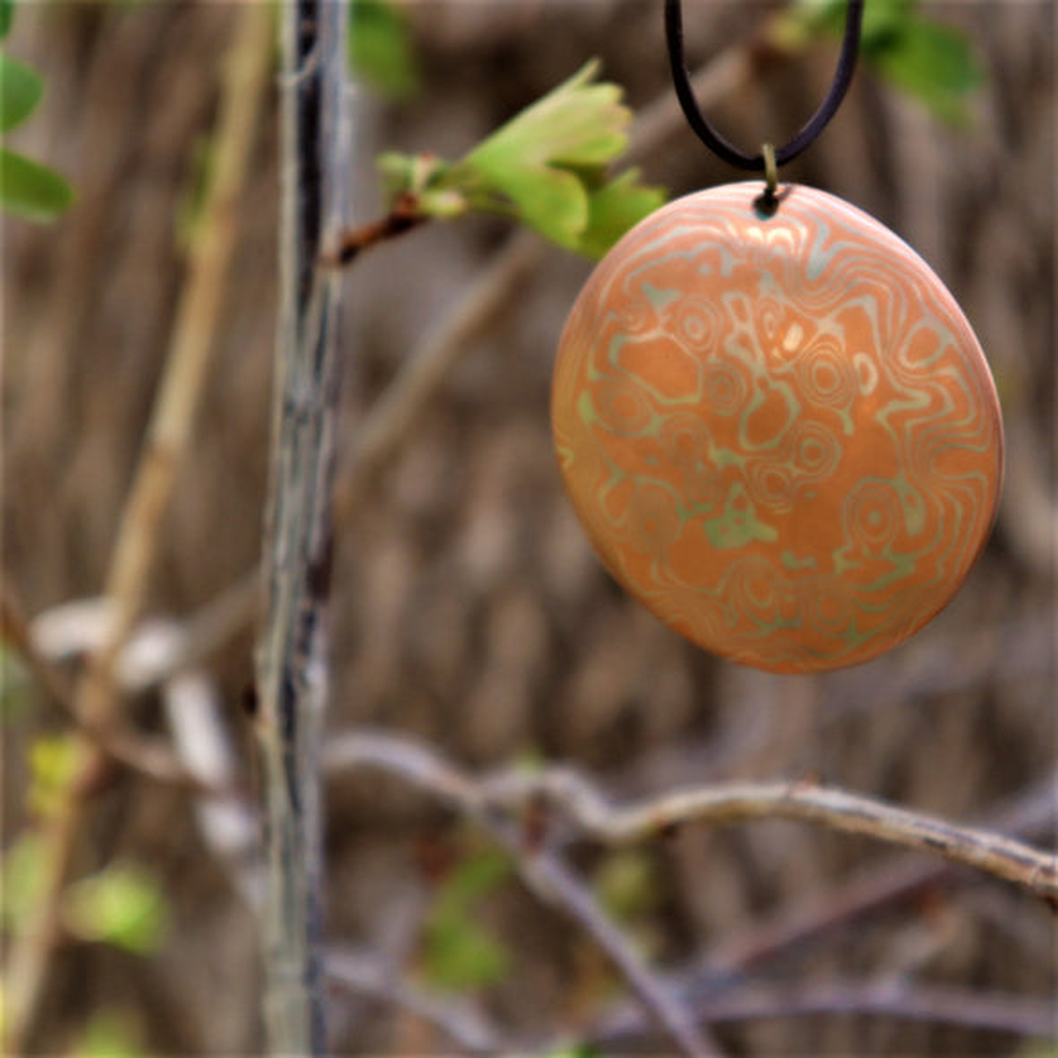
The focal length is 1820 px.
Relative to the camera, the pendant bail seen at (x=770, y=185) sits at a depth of 13.6 cm.
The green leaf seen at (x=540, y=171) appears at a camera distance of 14.7 cm.
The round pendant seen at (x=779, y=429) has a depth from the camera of 13.4 cm.
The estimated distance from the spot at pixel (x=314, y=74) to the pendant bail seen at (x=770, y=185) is 3.8 cm.
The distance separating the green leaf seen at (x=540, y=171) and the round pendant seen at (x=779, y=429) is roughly 3.1 cm.
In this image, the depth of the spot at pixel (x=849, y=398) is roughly 13.4 cm.
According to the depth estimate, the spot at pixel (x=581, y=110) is 15.0 cm from the camera.
